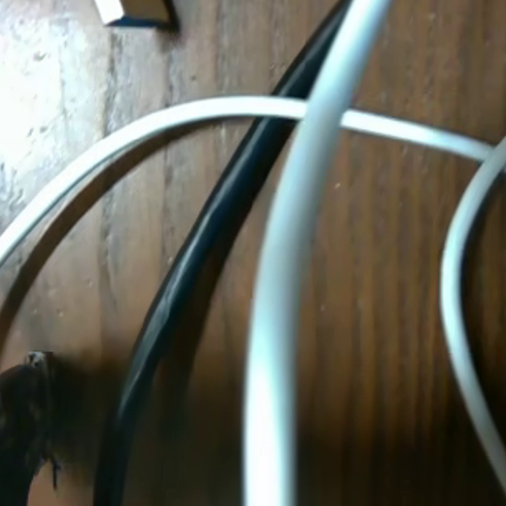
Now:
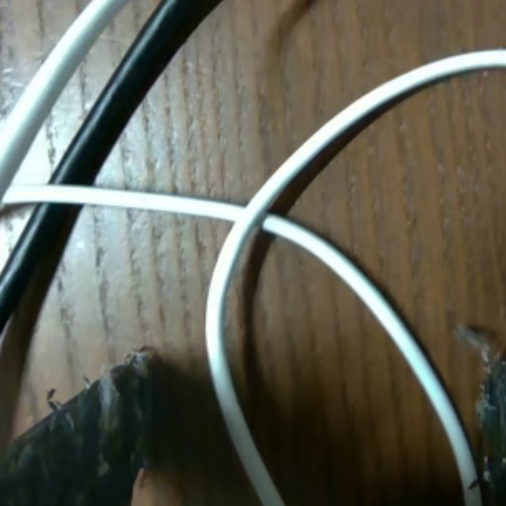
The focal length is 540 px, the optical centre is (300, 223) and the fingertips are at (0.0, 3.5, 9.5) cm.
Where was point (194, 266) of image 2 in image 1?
[419, 201]
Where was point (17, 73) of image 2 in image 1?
out of view
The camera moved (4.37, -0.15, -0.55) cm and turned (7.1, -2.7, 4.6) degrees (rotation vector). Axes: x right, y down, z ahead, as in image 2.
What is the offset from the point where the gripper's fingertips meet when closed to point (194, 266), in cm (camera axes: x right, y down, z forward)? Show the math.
Match in image 1: (419, 201)
Lens distortion: small
Corrected for the turn = (419, 201) rotated by (-7.1, 2.7, -4.6) degrees = (447, 257)
Disparity in x = 447 − 194 = 253 px
Pixels from centre = 447 − 300 = 147 px
Depth = (focal length × move right − pixels from centre × move ahead) / disparity = (540 × 4.37 − 147 × (-0.55)) / 253 = (2359.8 − (-80.85)) / 253 = 2440.65 / 253 = 9.6 cm
Right of the camera = (x − centre x) × depth / focal length = (194 − 300) × 9.6 / 540 = -1.9 cm
Down from the camera = (y − centre y) × depth / focal length = (266 − 223) × 9.6 / 540 = 0.8 cm
From the fingertips = (right, down, depth) − fingertips = (-1.9, 0.8, 9.6) − (0.0, 3.5, 9.5) = (-1.9, -2.7, 0.1) cm
Between the fingers? no
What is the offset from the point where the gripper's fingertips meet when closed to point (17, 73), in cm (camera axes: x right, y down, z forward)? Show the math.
Match in image 1: out of view, so can't triangulate
Estimated depth ≈ 9.8 cm
Right of the camera = (x − centre x) × depth / focal length = (17 − 300) × 9.8 / 540 = -5.1 cm
Down from the camera = (y − centre y) × depth / focal length = (73 − 223) × 9.8 / 540 = -2.7 cm
From the fingertips = (right, down, depth) − fingertips = (-5.1, -2.7, 9.8) − (0.0, 3.5, 9.5) = (-5.1, -6.2, 0.3) cm
Between the fingers? no
